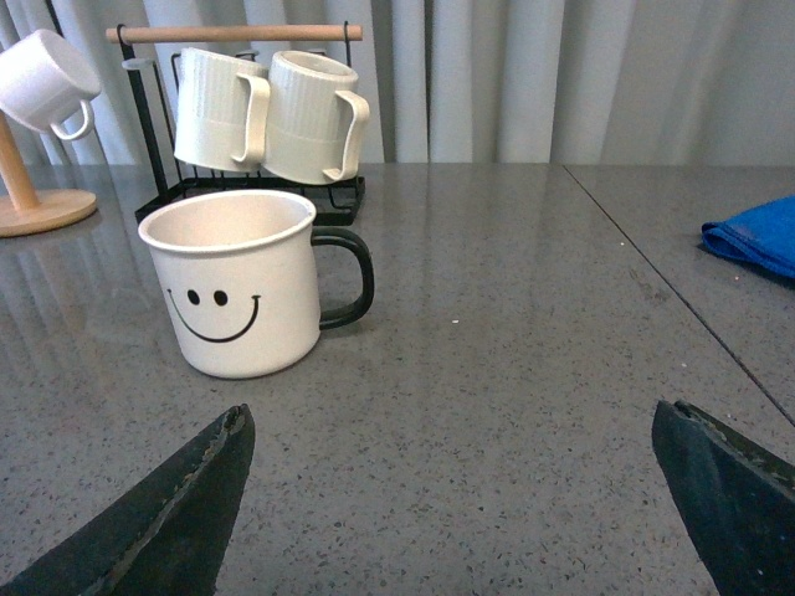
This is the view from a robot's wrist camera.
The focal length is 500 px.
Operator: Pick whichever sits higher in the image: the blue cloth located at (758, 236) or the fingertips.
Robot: The blue cloth located at (758, 236).
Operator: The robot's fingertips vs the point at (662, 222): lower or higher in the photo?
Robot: Lower.
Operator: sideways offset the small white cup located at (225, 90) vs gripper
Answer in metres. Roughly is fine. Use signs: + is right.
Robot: -0.16
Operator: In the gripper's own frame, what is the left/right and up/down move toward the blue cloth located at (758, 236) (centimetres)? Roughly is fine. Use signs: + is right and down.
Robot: 28, 8
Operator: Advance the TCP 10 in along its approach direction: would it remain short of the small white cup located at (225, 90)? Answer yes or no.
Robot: Yes.
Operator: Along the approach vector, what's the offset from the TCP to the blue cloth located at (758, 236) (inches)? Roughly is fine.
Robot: 12
